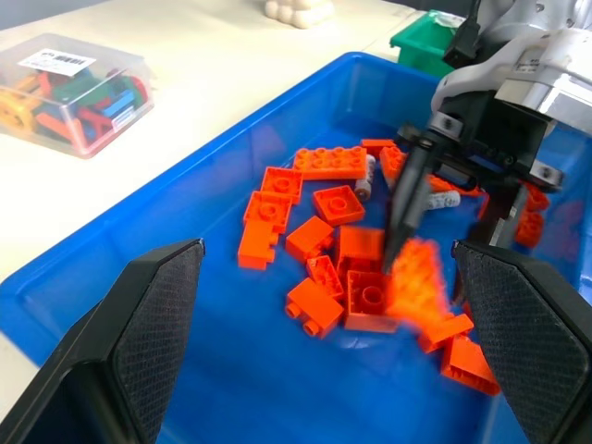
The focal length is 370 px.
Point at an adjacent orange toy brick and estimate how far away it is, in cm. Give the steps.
Position in the image: (309, 305)
Opposite edges: (292, 289), (332, 328)
Size in pixels = √((332 − 292)² + (328 − 289)²) = 56 px
True size ≈ 3.1 cm
Depth = focal length × true size ÷ size in pixels = 370 × 3.1 ÷ 56 = 20.5 cm
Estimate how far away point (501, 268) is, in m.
0.081
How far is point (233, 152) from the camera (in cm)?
24.9
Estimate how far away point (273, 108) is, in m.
0.270
